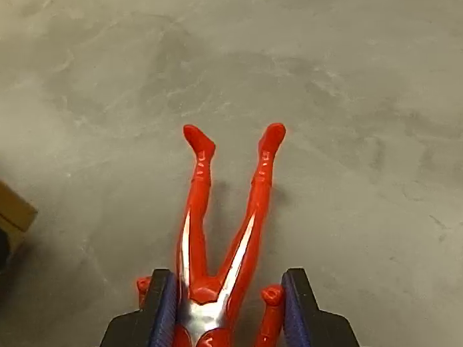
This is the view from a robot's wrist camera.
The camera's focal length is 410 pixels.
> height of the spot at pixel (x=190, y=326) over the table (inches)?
Its height is 1.0 inches.
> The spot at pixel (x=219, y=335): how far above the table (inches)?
Its height is 0.9 inches.
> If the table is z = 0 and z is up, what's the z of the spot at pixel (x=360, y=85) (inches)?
It's 0.0 inches up.
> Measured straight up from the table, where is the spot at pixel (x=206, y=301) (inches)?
Its height is 1.0 inches.
